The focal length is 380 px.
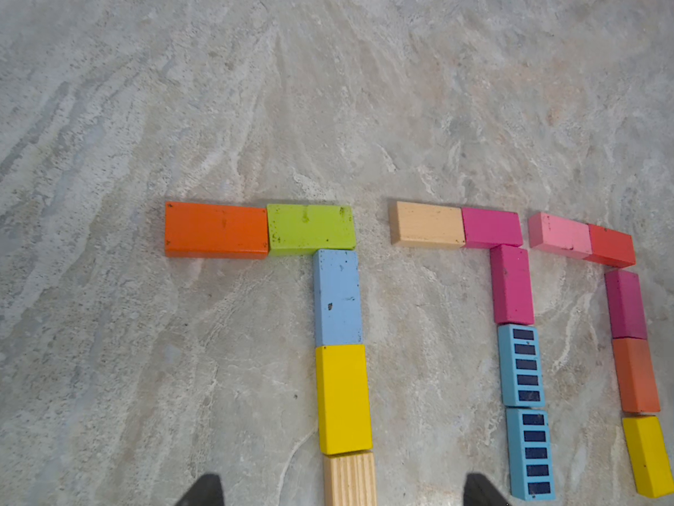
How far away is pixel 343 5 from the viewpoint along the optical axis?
349 millimetres

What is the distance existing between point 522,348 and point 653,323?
193mm

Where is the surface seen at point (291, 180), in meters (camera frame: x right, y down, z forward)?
(-0.033, -0.049, 0.284)

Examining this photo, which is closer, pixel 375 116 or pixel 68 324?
pixel 68 324

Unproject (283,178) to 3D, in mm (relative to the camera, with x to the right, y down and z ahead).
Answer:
(-39, -50, 282)

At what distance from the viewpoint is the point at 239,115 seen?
0.931 feet

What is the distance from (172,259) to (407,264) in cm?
16.7

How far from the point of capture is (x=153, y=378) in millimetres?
219

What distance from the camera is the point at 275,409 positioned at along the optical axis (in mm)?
235

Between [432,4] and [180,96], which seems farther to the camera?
[432,4]

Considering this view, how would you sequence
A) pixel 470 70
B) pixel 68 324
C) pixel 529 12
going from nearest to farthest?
pixel 68 324
pixel 470 70
pixel 529 12

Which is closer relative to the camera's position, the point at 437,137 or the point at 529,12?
the point at 437,137

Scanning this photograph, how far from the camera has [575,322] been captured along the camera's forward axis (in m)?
0.34

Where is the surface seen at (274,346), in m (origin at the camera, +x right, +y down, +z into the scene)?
(-0.040, 0.057, 0.247)

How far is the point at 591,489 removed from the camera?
299 millimetres

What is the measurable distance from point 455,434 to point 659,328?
0.888 ft

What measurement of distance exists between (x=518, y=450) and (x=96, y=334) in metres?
0.29

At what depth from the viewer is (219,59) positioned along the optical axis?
29.1cm

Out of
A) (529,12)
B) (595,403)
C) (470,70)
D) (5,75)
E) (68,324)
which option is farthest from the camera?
(529,12)

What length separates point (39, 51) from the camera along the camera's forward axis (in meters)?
0.25

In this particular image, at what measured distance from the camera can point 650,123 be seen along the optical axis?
47.5 centimetres

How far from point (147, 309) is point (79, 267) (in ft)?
0.14

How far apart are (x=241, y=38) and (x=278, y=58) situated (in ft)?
0.10
